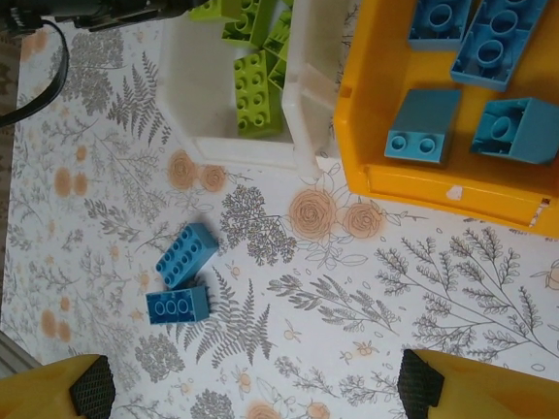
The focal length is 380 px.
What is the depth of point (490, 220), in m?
0.212
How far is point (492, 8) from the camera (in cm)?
21.3
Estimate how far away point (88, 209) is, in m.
0.470
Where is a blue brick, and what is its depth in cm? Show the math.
Pixel: (506, 19)
Endpoints: (473, 23), (525, 47)
Apparent span = sqrt((525 - 473)**2 + (47 - 23)**2) = 57 px
Physical span ~ 3.1 cm
Depth = focal length * physical span / apparent span = 380 * 3.1 / 57 = 20.7 cm
